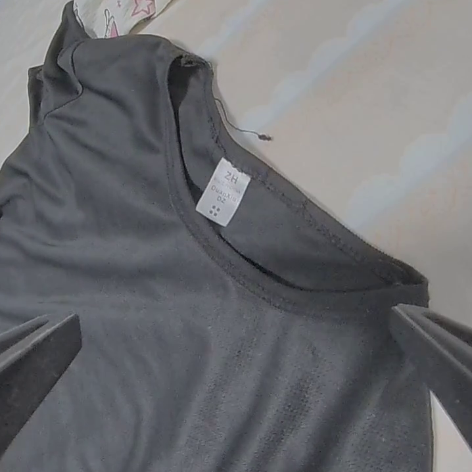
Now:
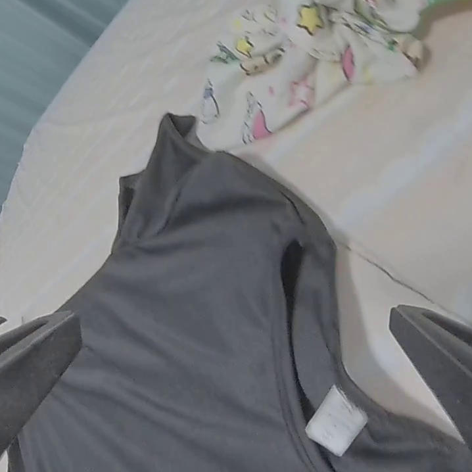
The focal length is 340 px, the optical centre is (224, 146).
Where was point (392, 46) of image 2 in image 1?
out of view
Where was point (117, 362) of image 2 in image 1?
[10, 257]
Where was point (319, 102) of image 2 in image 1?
[158, 10]
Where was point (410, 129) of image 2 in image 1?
[216, 18]
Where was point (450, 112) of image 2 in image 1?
[245, 1]
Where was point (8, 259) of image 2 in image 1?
out of view
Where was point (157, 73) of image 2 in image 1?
[48, 14]
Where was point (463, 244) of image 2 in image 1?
[241, 89]
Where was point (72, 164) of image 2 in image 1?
out of view
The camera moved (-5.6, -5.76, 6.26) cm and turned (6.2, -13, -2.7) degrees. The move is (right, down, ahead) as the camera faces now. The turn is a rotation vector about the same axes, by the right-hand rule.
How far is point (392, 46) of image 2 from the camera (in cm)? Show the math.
In image 1: out of view, so can't triangulate
Depth by eye ≈ 19.5 cm
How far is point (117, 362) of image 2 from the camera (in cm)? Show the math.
In image 1: (10, 257)
Lens distortion: too large to triangulate
Depth by eye ≈ 27.5 cm
